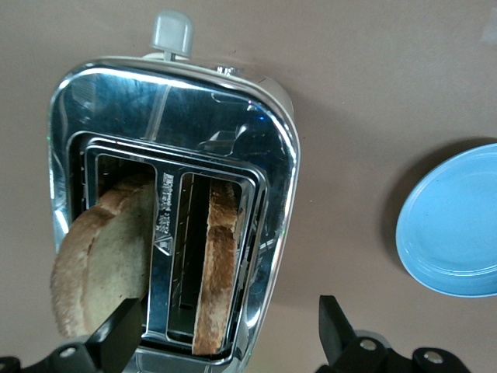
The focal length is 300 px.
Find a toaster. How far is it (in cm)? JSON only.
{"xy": [182, 120], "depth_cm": 16.3}
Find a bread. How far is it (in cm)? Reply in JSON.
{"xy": [220, 260], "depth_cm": 16.2}
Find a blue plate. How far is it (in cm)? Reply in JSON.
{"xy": [447, 217], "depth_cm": 35.4}
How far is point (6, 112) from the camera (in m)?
0.36
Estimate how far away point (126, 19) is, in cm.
31.3
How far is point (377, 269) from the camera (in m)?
0.40
